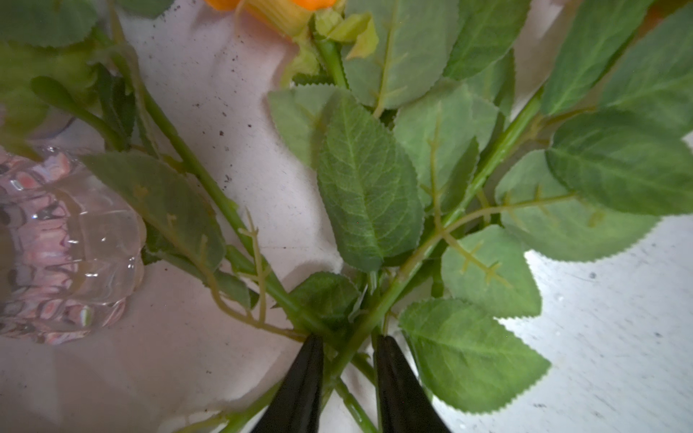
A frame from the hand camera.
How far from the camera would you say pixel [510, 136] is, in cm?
Looks like 8.9cm.
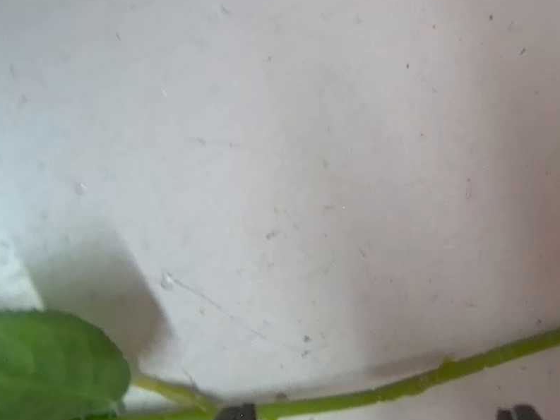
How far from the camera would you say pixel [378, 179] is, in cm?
Looks like 17.5cm.
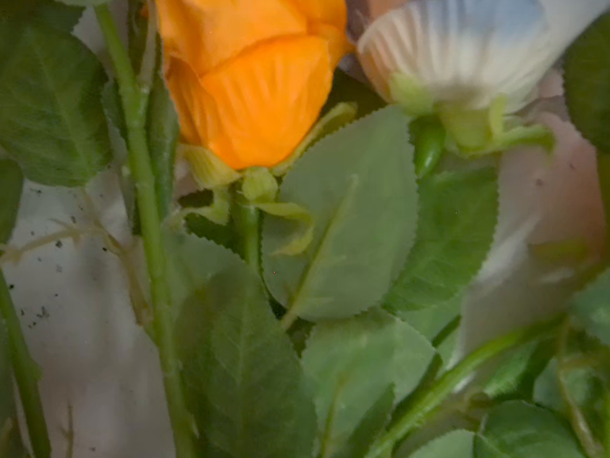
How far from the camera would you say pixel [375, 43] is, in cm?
Looks like 13.7cm.
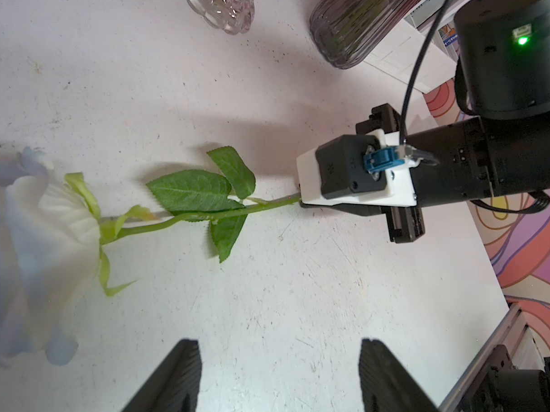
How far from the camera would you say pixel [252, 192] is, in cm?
Looks like 26.3cm.
